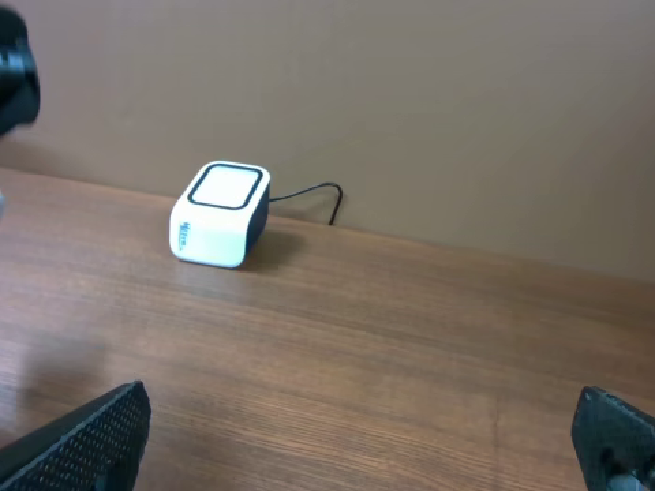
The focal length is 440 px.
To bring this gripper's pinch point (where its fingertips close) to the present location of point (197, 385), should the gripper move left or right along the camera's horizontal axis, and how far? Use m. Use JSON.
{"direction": "left", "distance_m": 0.106}

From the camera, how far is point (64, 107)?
67.7cm

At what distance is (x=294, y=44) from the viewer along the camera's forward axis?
55.9cm

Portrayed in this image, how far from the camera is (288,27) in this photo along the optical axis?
552 millimetres

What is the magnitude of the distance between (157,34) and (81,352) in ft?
1.408

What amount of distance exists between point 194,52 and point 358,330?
429mm

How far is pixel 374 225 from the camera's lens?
634mm

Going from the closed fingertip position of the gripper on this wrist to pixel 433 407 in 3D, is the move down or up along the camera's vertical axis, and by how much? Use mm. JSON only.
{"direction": "down", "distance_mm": 93}

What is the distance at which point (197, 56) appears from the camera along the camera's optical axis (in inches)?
23.45

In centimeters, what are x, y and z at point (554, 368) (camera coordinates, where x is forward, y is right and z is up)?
(39.4, 21.1, -11.5)

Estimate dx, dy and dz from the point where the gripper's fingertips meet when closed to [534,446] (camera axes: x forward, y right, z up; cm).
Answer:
(21.9, 14.6, -11.4)

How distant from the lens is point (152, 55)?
24.03 inches

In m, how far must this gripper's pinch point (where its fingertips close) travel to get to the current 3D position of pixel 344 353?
0.305

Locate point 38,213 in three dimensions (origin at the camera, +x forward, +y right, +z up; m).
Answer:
(0.599, -0.371, 0.042)

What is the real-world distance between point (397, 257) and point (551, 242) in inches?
8.48

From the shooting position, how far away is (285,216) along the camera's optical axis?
66.2cm

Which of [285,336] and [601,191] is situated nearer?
[285,336]

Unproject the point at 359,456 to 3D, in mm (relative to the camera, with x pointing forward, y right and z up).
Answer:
(299, 22, -143)

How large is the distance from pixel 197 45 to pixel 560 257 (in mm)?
564

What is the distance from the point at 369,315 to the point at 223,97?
366mm

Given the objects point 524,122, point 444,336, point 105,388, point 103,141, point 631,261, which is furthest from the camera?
point 103,141

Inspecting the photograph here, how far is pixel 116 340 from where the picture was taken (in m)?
0.388

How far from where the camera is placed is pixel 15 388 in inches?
13.17

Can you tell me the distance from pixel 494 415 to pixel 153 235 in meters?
0.443

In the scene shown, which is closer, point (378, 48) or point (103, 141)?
point (378, 48)

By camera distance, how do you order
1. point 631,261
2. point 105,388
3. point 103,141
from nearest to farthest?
1. point 105,388
2. point 631,261
3. point 103,141

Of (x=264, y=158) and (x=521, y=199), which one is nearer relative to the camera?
(x=521, y=199)
